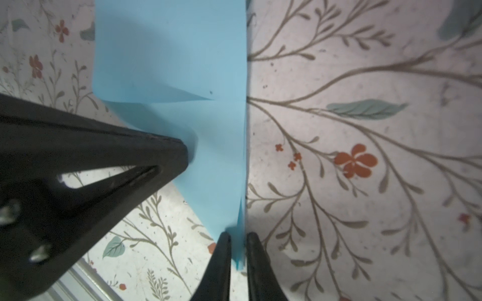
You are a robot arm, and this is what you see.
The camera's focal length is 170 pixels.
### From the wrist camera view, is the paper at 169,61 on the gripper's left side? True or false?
true

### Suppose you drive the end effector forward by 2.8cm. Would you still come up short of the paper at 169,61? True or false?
true

